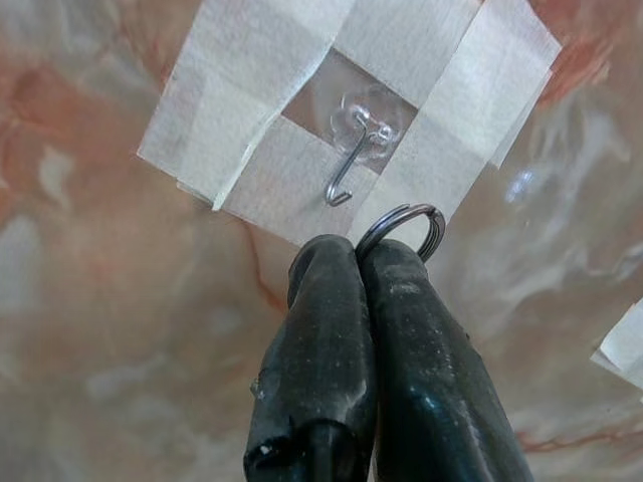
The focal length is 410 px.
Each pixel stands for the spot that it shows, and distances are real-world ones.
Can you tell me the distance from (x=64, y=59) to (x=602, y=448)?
14.09 inches

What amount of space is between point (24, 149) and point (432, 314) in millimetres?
116

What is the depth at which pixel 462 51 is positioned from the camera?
12.7cm

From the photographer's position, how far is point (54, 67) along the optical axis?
106 mm

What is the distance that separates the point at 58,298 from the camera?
0.434 ft

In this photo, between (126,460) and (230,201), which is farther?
(126,460)

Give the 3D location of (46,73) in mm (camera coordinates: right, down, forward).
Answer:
(-70, -42, 106)

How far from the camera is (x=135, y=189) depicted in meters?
0.123

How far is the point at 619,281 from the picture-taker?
0.647 ft

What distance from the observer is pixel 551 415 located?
0.236 m

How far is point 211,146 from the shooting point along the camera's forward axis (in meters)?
0.122

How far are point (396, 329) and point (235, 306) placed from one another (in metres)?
0.098

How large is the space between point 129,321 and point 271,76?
96 millimetres

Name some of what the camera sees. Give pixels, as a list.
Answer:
- wire hook (346, 171)
- thin steel ring (407, 226)

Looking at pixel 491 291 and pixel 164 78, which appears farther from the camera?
pixel 491 291

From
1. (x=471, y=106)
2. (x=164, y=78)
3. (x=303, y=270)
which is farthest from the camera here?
(x=471, y=106)

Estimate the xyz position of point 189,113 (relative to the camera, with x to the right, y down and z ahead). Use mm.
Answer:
(-37, -35, 117)

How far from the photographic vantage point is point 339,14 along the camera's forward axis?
0.375ft
